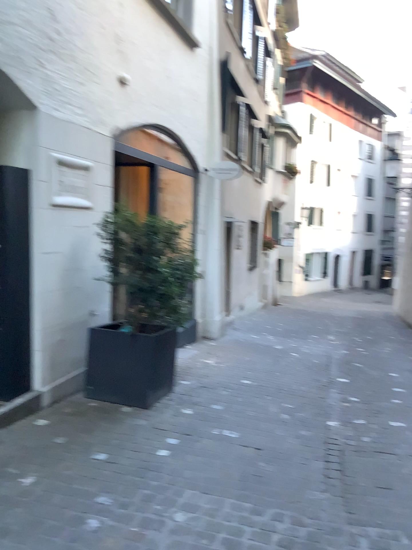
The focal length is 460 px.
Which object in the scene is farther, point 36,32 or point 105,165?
point 105,165

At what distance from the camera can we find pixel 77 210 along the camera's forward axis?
12.7 ft

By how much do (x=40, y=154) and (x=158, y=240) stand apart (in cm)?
115

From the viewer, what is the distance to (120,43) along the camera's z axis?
4.06m

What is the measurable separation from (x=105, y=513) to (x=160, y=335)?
1813 millimetres

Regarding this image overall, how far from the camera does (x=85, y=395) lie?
3865mm

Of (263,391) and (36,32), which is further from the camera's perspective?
(263,391)

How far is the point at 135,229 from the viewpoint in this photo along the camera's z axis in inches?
153

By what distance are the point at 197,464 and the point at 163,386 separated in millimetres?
1207

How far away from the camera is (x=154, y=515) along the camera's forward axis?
7.40 ft

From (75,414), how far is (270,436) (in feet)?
4.85

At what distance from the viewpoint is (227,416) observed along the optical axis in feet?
12.2

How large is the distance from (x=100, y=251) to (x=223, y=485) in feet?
7.32

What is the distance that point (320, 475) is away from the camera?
9.28 feet

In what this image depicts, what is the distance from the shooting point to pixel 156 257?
3902mm

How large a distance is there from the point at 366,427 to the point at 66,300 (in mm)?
2721

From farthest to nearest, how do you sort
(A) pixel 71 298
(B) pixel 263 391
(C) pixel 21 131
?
(B) pixel 263 391 → (A) pixel 71 298 → (C) pixel 21 131

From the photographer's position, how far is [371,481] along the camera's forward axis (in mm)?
2785

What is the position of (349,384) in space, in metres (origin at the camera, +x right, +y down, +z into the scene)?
(1.58, 1.26, 5.00)

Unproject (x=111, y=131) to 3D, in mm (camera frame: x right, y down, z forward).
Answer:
(-859, -1264, 4199)

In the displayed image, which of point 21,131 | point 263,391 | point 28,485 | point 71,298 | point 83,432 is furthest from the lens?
point 263,391

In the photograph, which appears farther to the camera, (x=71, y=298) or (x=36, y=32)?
(x=71, y=298)

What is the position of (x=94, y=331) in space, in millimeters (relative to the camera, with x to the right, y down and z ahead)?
(-948, 529, 3916)
